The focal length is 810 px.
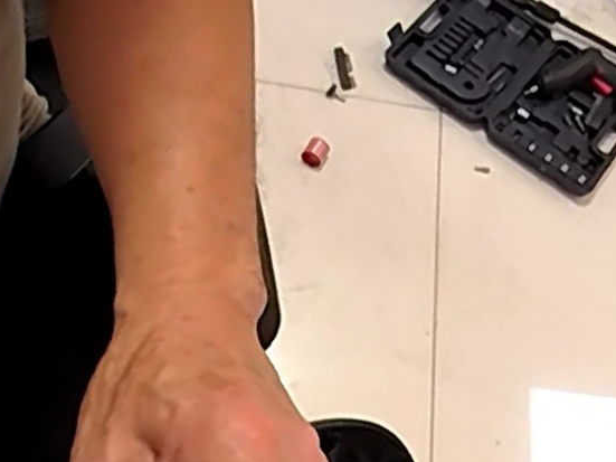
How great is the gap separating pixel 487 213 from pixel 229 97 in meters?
0.867

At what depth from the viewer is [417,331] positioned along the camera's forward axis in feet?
3.541

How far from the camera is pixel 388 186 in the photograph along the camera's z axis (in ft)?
3.896

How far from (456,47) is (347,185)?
31.3 cm

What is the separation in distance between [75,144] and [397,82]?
0.811 m

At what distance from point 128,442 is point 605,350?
929 millimetres

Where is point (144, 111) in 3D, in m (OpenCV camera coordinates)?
(-0.068, -0.050, 0.340)

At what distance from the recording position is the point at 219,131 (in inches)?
13.75

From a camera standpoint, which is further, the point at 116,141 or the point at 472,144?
the point at 472,144

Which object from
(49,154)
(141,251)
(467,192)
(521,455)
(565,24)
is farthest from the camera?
(565,24)

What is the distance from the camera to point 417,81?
126.3 centimetres

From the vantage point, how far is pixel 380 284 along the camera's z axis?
1122 mm

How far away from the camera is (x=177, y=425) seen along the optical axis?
0.261 meters

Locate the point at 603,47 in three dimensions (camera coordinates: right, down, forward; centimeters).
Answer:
(48.8, -30.3, 132.6)

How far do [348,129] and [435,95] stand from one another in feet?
0.487

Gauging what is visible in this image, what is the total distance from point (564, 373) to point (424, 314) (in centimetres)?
19.3

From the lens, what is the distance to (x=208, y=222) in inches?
12.92

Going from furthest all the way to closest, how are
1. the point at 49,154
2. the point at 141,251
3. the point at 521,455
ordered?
the point at 521,455, the point at 49,154, the point at 141,251

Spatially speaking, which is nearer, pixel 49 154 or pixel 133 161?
pixel 133 161

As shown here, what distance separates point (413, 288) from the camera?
3.660 feet

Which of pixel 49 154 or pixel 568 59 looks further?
pixel 568 59

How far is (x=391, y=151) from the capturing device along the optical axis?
1.210 metres

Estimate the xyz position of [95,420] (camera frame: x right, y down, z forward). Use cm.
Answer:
(-7.2, 6.4, 28.1)
